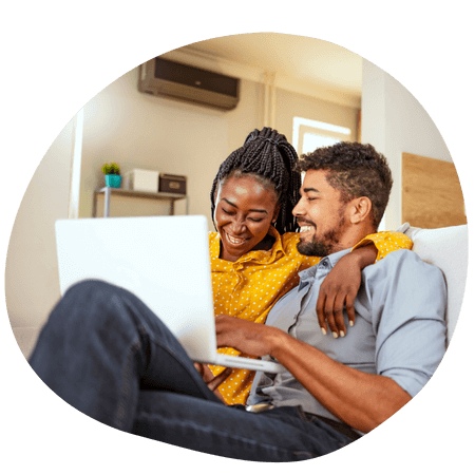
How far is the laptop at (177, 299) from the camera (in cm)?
66.0
